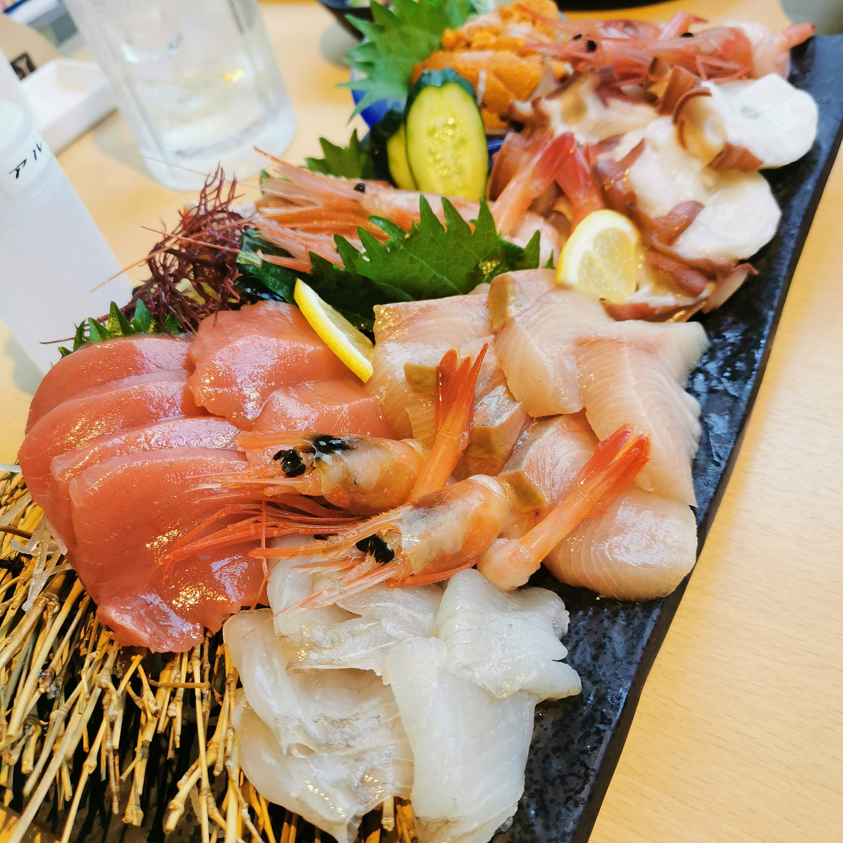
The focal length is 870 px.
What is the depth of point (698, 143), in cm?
35.4
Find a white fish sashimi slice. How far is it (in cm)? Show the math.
Location: (346, 622)
Edge pixels: (276, 620), (434, 624)
Size in pixels = √((434 - 276)² + (624 - 620)²) = 158 px
Real size ≈ 4.5 cm
Depth = focal length × real size / size in pixels = 870 × 4.5 / 158 = 24.8 cm
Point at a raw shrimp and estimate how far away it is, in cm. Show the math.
Location: (464, 529)
Edge pixels: (252, 553), (640, 469)
Size in pixels = √((640 - 252)² + (553 - 469)²) = 397 px
Real size ≈ 11.8 cm
Depth = focal length × real size / size in pixels = 870 × 11.8 / 397 = 25.9 cm
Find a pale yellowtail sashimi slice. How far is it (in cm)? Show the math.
Location: (642, 407)
Edge pixels: (593, 338), (695, 503)
Size in pixels = √((695 - 593)² + (503 - 338)²) = 194 px
Real size ≈ 6.5 cm
Depth = focal length × real size / size in pixels = 870 × 6.5 / 194 = 29.1 cm
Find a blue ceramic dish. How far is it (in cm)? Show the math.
Location: (389, 105)
Edge pixels: (352, 96), (500, 147)
Size in pixels = √((500 - 352)² + (147 - 96)²) = 157 px
Real size ≈ 7.4 cm
Depth = focal length × real size / size in pixels = 870 × 7.4 / 157 = 41.0 cm
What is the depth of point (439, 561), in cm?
25.7
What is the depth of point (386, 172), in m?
0.423
